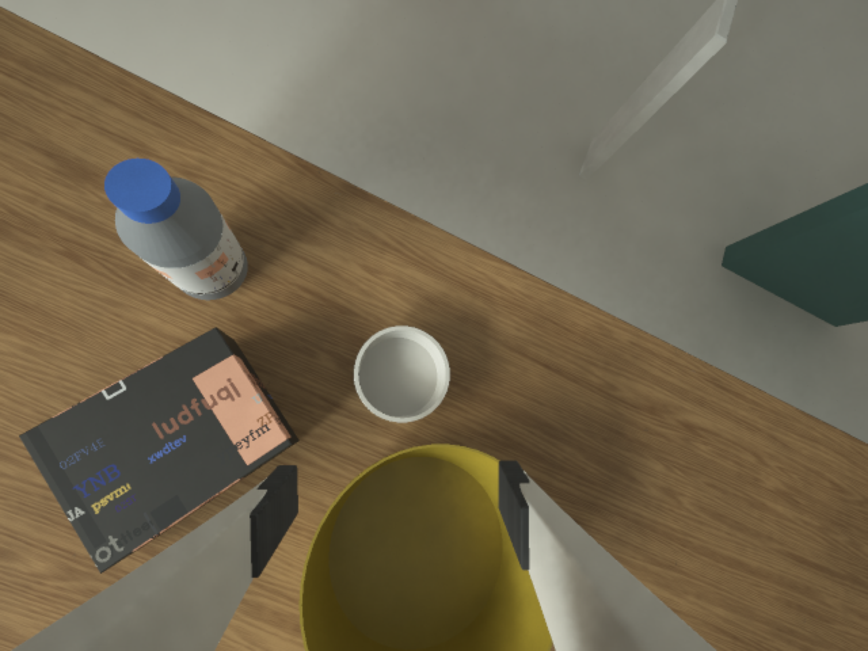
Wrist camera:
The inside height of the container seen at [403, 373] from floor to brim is 23 mm.
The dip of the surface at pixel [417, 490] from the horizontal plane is 0°.
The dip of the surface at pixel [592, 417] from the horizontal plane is 0°.
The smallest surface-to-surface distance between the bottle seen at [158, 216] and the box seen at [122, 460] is 35 mm.
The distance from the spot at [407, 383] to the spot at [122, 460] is 186 mm.
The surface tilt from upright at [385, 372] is 90°.
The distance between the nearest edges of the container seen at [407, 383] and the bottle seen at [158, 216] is 107 mm.
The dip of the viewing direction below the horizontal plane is 73°.
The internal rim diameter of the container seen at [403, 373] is 65 mm.
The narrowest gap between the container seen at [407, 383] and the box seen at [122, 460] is 52 mm.
